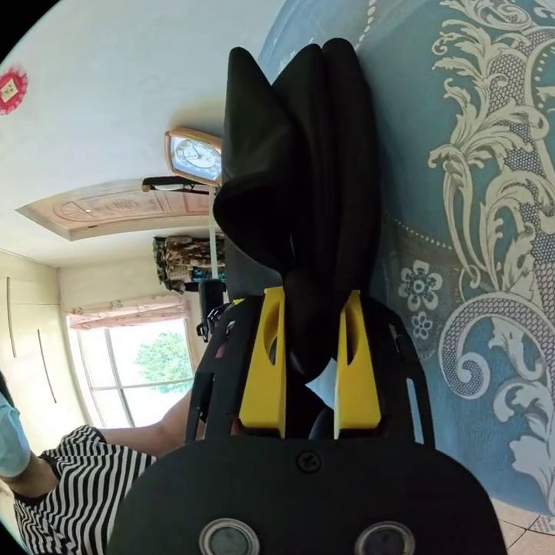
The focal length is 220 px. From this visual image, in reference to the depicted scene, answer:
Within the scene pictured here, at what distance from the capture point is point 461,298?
3.58 inches

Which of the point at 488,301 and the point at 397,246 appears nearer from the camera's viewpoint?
the point at 488,301

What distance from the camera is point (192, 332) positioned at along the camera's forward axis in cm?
279.1

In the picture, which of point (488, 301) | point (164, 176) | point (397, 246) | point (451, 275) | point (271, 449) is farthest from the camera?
point (164, 176)

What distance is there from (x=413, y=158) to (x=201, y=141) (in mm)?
911

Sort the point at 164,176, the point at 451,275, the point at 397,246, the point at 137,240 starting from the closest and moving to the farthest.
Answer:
1. the point at 451,275
2. the point at 397,246
3. the point at 164,176
4. the point at 137,240

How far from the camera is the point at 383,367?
0.067 metres

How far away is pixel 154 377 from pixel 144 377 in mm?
151

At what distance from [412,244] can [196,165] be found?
1111 millimetres

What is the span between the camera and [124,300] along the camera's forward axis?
8.233 feet

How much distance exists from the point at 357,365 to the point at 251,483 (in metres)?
0.052

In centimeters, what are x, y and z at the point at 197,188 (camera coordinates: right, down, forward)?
(-52.1, -56.2, 128.3)

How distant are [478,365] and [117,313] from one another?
10.736 feet

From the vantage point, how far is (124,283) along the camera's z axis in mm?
2532

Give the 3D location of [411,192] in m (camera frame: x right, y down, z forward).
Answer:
(0.088, -0.060, 0.121)

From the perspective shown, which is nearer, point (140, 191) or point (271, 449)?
point (271, 449)

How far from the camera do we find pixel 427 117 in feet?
0.315

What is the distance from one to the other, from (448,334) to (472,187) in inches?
3.42

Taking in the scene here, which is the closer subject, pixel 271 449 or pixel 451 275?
pixel 271 449

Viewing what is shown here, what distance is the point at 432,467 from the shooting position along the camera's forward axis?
0.031 m

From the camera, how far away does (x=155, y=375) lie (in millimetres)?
2708

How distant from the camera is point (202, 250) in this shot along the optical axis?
2.076 meters

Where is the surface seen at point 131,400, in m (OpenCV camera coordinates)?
(-2.311, 1.785, 2.581)
